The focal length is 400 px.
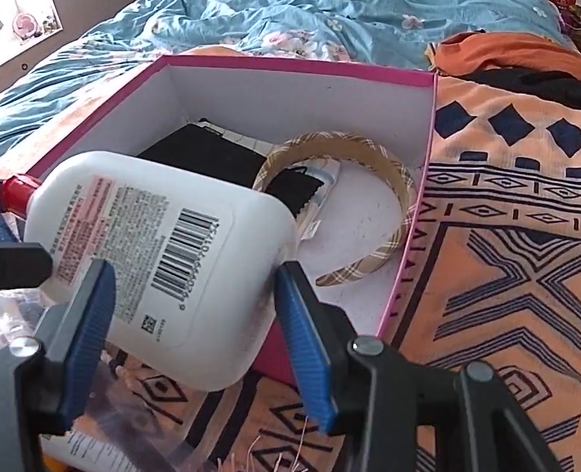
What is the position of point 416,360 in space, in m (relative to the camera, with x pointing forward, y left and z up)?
(0.262, -0.092, -0.089)

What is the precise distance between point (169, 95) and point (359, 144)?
22.0 centimetres

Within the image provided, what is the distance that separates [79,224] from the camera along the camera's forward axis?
5.34 inches

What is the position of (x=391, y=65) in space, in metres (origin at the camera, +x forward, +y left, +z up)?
(0.811, -0.240, 0.362)

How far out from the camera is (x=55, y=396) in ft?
0.207

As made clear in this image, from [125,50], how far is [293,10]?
56.0 centimetres

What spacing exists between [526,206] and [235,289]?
330mm

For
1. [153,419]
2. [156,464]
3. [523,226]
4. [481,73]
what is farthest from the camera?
[481,73]

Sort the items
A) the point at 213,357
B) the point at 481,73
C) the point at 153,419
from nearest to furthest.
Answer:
the point at 213,357 < the point at 153,419 < the point at 481,73

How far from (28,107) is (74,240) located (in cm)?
98.5

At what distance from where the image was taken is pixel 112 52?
1073 mm

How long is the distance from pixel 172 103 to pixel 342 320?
397mm

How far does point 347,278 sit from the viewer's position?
0.968ft

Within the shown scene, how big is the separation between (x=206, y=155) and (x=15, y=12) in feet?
8.340

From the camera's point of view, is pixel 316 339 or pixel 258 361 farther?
pixel 258 361

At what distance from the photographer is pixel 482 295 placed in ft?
0.941

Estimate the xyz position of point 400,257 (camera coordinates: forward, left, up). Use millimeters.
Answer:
(316, -90, -19)

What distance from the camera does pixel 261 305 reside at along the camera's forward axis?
0.120m

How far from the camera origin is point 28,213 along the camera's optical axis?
14.6cm

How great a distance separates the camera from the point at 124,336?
12.5cm

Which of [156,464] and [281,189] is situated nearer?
[156,464]

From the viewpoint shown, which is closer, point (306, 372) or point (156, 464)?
point (306, 372)

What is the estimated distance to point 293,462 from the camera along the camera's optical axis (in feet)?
0.746
